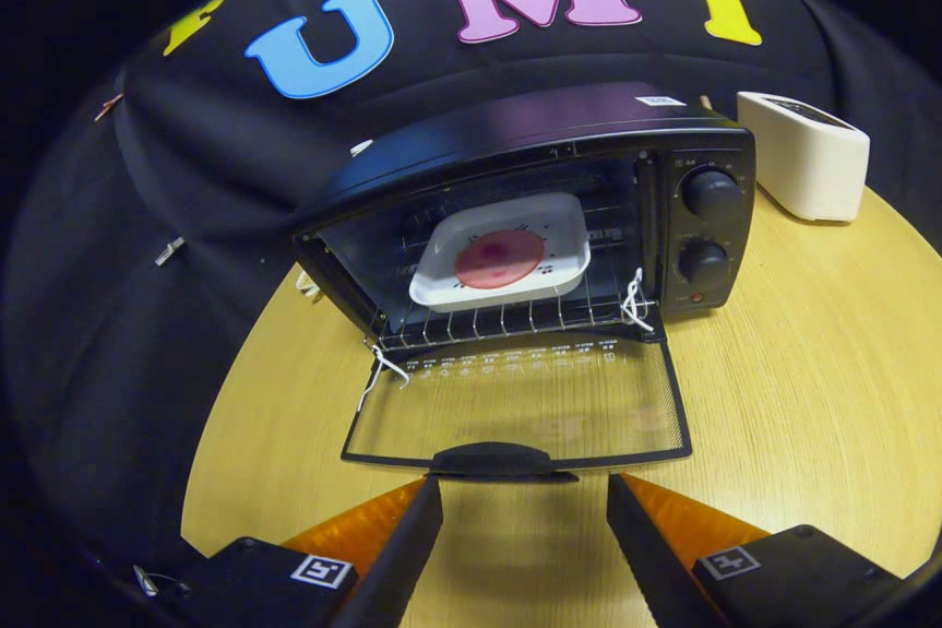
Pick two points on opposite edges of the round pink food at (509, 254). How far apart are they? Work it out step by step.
Actual size ≈ 8.5 cm
Edges: (456, 276), (544, 241)
Apparent size = √((544 - 456)² + (276 - 241)²) = 95 px
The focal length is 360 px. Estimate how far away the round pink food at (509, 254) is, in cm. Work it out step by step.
Distance from the camera = focal length · actual size / apparent size = 360 · 8.5 / 95 = 32.2 cm
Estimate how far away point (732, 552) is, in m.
0.066
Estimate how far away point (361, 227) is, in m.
0.307
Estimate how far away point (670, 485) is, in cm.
21.7
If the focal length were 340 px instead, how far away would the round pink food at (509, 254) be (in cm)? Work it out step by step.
Distance from the camera = focal length · actual size / apparent size = 340 · 8.5 / 95 = 30.4 cm
